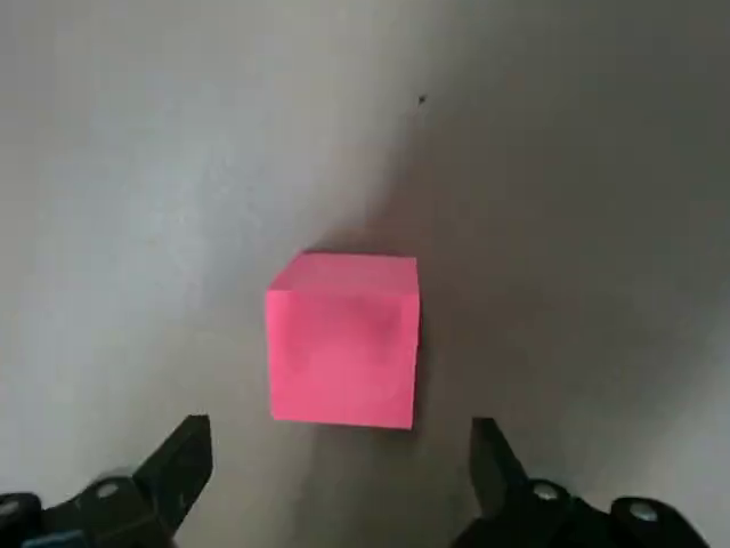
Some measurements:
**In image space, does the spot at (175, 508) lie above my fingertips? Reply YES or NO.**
NO.

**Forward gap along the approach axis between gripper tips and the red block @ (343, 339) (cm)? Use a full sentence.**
Ignoring sideways offset, the red block @ (343, 339) is ahead of the fingertips along the tool axis by 1.9 centimetres.

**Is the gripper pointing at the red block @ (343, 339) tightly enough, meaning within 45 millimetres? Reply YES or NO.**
YES

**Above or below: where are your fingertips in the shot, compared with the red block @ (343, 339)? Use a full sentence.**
The fingertips appear below the red block @ (343, 339) in the shot.

